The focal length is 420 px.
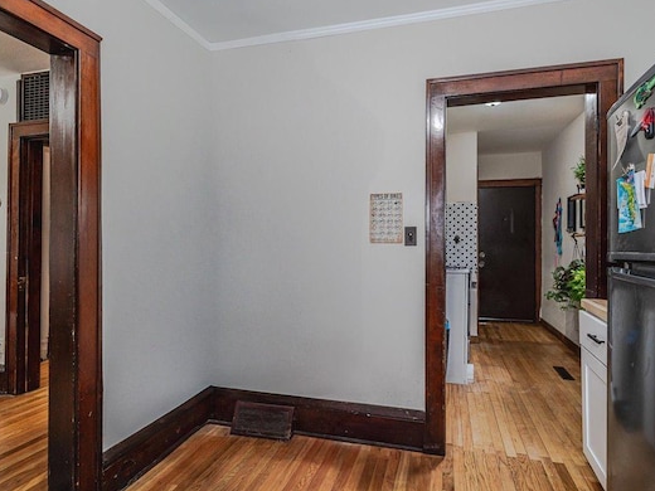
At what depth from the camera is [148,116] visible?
7.18ft

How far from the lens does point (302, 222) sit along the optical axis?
261cm

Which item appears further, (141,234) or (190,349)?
(190,349)

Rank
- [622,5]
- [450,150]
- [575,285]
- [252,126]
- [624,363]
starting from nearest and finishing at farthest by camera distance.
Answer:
[624,363]
[622,5]
[252,126]
[575,285]
[450,150]

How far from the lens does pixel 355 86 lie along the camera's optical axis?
249cm

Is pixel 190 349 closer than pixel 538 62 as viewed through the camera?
No

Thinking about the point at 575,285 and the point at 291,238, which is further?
the point at 575,285

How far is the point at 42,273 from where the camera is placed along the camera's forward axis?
371cm

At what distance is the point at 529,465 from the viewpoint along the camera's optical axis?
7.29 feet

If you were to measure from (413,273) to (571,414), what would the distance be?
5.24 ft

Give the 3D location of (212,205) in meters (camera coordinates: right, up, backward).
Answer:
(-0.76, 0.26, -2.75)

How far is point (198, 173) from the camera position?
2.62 m

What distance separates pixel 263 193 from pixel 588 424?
2177 mm

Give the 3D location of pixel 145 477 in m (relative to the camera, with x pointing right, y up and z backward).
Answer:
(-0.92, -1.17, -2.13)

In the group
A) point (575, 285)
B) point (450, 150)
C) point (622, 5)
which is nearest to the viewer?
point (622, 5)

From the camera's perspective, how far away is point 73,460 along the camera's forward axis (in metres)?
1.80

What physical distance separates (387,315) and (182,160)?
152 cm

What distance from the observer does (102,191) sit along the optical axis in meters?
1.91

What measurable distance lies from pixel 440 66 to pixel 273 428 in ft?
7.71

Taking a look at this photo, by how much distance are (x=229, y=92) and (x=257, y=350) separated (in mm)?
1706

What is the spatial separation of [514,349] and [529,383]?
3.85ft

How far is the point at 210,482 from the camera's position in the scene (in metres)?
2.08

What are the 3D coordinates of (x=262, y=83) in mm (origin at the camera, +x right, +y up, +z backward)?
(-418, 1045, -2665)
